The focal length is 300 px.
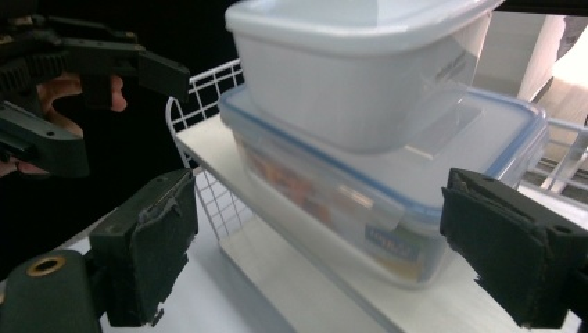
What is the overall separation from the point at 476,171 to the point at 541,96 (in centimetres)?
223.2

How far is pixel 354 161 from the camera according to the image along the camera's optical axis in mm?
161

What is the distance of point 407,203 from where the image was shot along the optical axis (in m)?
0.132

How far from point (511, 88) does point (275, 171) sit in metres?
1.555

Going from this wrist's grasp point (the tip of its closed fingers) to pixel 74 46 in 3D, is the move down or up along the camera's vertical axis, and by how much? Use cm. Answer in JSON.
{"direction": "up", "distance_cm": 8.3}

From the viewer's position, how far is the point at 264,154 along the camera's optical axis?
21.7 cm

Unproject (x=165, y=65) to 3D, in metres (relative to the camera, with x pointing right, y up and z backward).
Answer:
(-0.090, 0.071, -0.212)

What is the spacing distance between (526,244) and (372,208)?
0.273ft

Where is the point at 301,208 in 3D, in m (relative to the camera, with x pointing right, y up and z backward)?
(0.006, -0.031, -0.219)

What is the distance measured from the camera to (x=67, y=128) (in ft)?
0.765

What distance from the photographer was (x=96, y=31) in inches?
8.56

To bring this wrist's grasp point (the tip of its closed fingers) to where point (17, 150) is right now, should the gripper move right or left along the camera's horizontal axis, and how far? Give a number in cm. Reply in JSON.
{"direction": "left", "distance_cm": 12.5}

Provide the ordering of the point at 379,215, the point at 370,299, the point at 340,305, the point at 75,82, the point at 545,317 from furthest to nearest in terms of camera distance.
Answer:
the point at 340,305, the point at 75,82, the point at 370,299, the point at 379,215, the point at 545,317

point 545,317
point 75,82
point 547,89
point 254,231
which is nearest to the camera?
point 545,317

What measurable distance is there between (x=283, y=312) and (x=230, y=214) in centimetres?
20.3

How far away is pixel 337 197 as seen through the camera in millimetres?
167

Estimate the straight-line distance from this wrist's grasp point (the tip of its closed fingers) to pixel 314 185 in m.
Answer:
0.071

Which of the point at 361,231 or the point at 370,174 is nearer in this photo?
the point at 370,174

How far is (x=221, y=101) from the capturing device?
23.3 cm

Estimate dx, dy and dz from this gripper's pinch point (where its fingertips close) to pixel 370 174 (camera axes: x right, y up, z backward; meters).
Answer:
(0.030, 0.003, -0.039)

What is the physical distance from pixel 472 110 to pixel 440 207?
9.2 cm

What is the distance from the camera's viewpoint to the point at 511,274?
2.66 inches

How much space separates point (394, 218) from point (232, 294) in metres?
0.325

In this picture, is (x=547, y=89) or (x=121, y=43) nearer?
(x=121, y=43)

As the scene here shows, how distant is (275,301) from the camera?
1.207 ft

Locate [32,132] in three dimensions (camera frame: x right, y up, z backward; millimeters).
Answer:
(-110, 14, -126)

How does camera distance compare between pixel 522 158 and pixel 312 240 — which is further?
pixel 312 240
